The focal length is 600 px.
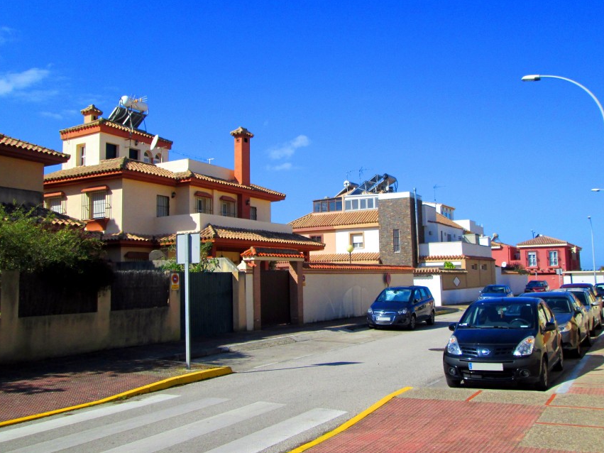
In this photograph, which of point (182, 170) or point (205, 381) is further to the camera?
point (182, 170)

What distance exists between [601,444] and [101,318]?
38.9 ft

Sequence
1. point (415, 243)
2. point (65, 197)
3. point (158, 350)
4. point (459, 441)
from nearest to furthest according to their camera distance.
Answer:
point (459, 441)
point (158, 350)
point (65, 197)
point (415, 243)

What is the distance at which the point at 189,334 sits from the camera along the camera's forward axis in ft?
41.3

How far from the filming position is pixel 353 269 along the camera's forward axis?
28.1 m

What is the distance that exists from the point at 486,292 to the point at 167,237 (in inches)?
739

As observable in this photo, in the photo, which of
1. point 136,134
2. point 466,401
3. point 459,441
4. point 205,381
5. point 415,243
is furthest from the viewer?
point 415,243

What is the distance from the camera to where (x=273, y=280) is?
2250 cm

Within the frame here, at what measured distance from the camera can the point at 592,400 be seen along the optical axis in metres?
8.73

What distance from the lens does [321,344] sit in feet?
59.3

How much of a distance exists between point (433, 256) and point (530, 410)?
40322 millimetres

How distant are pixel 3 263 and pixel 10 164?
11.3 metres

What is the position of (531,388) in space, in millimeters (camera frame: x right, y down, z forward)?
(3724, 2622, 9895)

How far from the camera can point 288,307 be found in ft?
76.5

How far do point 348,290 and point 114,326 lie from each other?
14.0 meters

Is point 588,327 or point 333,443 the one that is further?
point 588,327

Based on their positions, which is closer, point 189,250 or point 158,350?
point 189,250

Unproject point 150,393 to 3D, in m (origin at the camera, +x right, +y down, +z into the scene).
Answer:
(-2.70, 2.96, 10.78)

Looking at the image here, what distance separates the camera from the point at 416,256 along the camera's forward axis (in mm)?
47871

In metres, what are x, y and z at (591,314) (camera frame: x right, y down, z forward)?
(8.81, 2.66, 18.49)

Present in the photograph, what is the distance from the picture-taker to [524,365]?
31.0ft

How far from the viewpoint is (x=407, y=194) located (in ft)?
154

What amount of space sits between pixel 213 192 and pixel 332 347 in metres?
17.6
